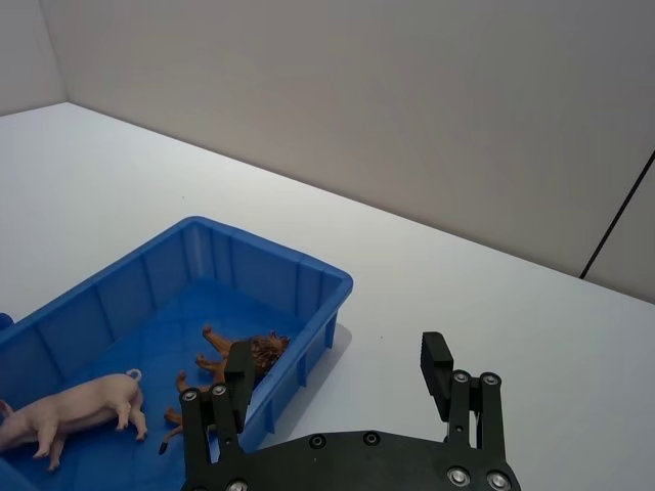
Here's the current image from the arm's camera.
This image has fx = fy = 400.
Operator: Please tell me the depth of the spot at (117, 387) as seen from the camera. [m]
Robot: 0.284
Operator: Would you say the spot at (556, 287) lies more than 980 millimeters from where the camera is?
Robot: nope
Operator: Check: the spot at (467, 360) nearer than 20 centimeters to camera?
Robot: nope
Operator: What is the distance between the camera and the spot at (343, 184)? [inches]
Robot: 23.5
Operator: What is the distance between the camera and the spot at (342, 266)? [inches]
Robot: 18.3
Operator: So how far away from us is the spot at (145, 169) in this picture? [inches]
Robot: 24.2
